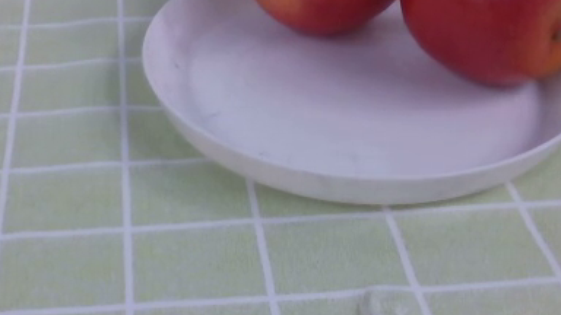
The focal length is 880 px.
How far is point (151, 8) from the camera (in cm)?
45.2
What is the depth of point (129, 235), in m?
0.32
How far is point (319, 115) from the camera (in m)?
0.37
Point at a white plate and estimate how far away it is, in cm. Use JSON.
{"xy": [354, 126], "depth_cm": 36.3}
